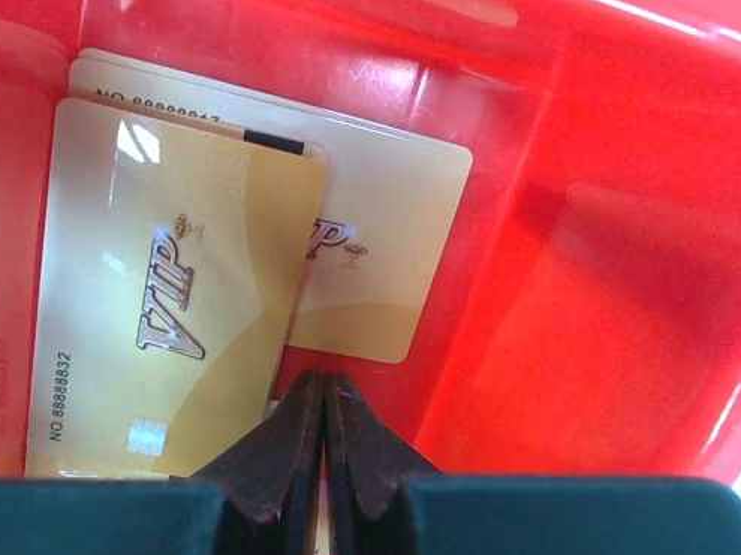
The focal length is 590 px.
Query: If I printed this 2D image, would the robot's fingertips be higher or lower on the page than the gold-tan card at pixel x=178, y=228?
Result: lower
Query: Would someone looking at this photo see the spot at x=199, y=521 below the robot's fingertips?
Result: yes
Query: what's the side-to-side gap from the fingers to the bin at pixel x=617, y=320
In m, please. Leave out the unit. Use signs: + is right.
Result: 0.054
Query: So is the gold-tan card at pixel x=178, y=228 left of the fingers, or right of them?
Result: left
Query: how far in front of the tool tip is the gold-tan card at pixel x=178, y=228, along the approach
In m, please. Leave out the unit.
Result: 0.013
